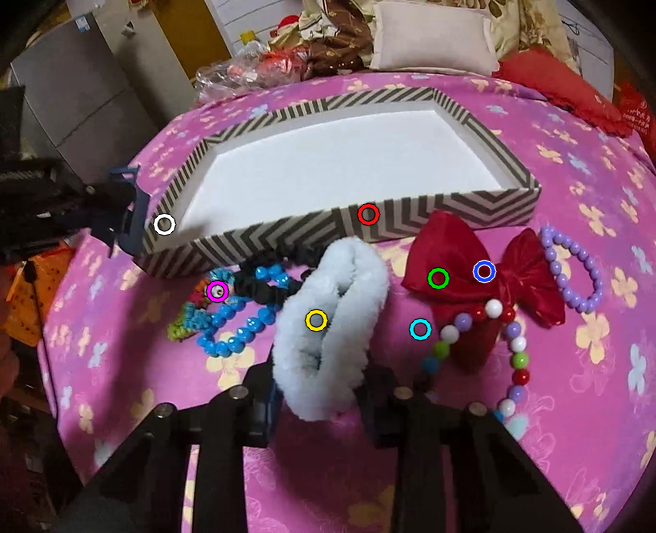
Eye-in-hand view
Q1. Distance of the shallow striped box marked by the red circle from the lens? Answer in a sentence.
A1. Seen from the camera, the shallow striped box marked by the red circle lies at a depth of 0.140 metres.

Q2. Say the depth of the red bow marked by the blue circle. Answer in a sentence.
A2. From the lens, the red bow marked by the blue circle is about 0.109 metres away.

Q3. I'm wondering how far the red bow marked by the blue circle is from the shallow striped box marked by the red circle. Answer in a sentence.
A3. A string stretched from the shallow striped box marked by the red circle to the red bow marked by the blue circle would measure 0.073 metres.

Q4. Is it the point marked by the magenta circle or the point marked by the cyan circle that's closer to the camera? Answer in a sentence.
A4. Depth-wise, of the point marked by the magenta circle and the point marked by the cyan circle, the nearer is the point marked by the cyan circle.

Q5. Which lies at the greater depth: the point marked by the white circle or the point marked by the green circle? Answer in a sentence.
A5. As for the point marked by the white circle and the point marked by the green circle, the farther away is the point marked by the white circle.

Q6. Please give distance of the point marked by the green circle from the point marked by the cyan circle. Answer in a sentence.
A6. Taking depth into account, the point marked by the green circle and the point marked by the cyan circle are 0.032 metres apart.

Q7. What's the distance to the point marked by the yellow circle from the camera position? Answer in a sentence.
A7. The camera depth at the point marked by the yellow circle is 0.103 metres.

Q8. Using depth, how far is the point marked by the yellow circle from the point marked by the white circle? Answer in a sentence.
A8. Taking depth into account, the point marked by the yellow circle and the point marked by the white circle are 0.213 metres apart.

